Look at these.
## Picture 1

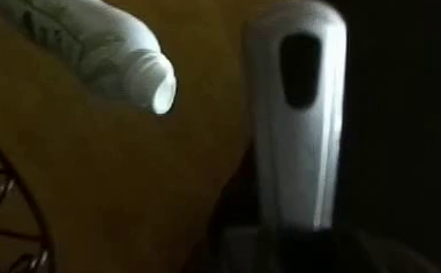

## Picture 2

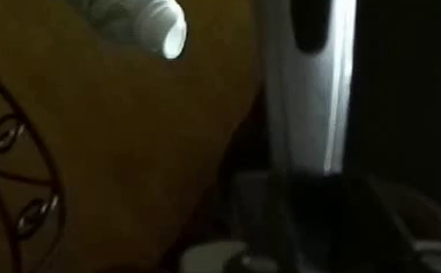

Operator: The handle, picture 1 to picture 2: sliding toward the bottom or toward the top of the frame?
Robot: toward the top
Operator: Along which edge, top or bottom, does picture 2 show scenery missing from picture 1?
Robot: bottom
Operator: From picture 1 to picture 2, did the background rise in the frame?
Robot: yes
